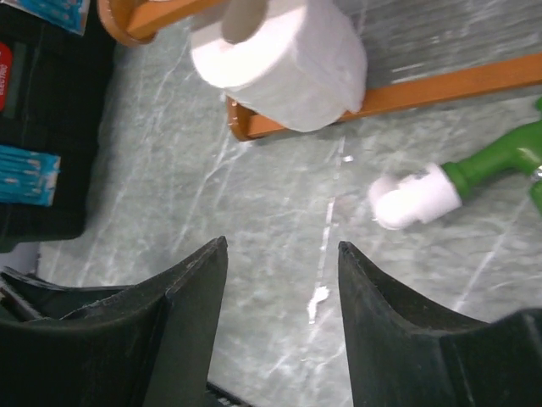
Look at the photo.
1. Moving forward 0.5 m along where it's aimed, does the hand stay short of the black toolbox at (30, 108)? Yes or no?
No
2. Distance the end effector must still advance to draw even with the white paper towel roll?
0.140 m or so.
